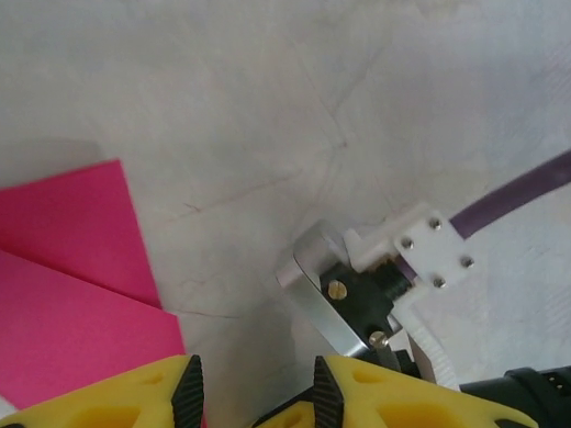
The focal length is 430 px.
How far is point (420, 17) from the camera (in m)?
0.271
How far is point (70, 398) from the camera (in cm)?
7.1
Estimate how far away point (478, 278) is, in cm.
33.6
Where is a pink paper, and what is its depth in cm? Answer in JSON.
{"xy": [38, 333], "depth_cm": 13.5}
